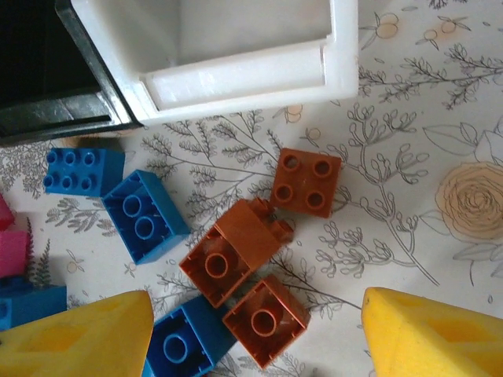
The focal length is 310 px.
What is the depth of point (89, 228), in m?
0.218
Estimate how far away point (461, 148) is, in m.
0.154
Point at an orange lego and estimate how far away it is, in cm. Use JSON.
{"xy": [245, 237], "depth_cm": 15.0}
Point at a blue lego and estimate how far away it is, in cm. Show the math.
Pixel: (86, 172)
Endpoints: (48, 168), (122, 175)
Size in pixels = √((122 − 48)² + (175 − 168)²) = 74 px
True size ≈ 5.1 cm
Distance = focal length × true size / size in pixels = 310 × 5.1 / 74 = 21.4 cm
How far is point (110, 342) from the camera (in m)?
0.068
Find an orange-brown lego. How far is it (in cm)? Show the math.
Pixel: (304, 184)
Endpoints: (276, 175), (335, 188)
Size in pixels = √((335 − 276)² + (188 − 175)²) = 60 px
True size ≈ 3.1 cm
Distance = focal length × true size / size in pixels = 310 × 3.1 / 60 = 16.0 cm
